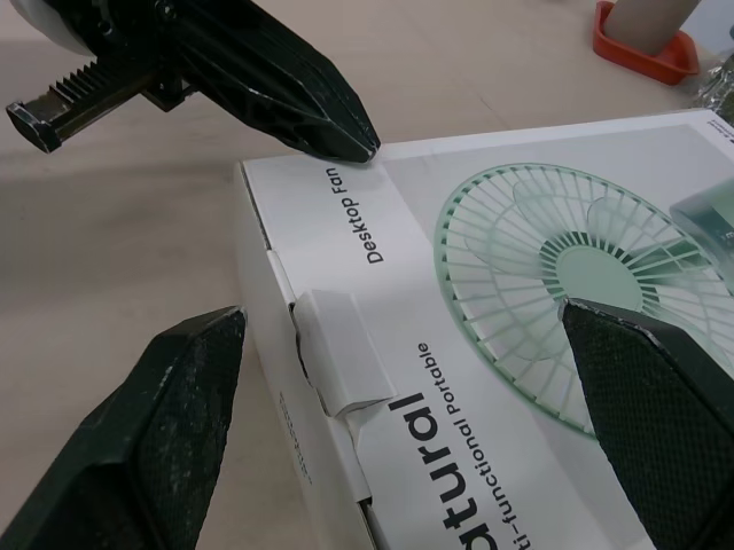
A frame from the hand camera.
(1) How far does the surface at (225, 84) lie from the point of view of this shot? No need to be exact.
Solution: 14 centimetres.
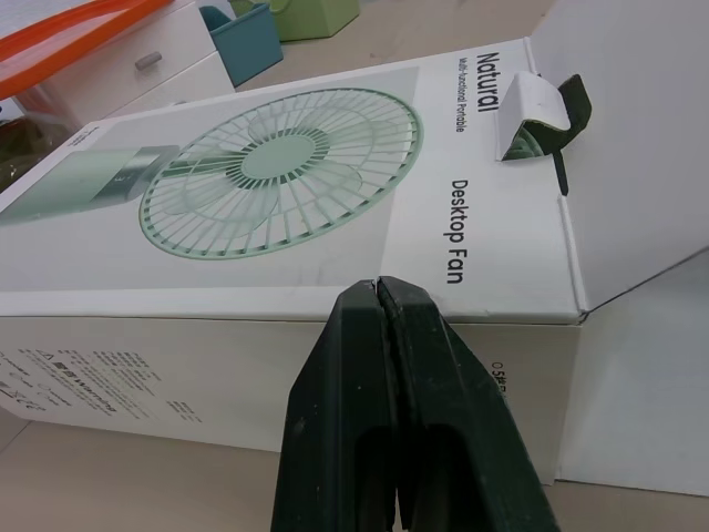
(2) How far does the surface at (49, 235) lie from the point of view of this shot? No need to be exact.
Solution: 16 centimetres.
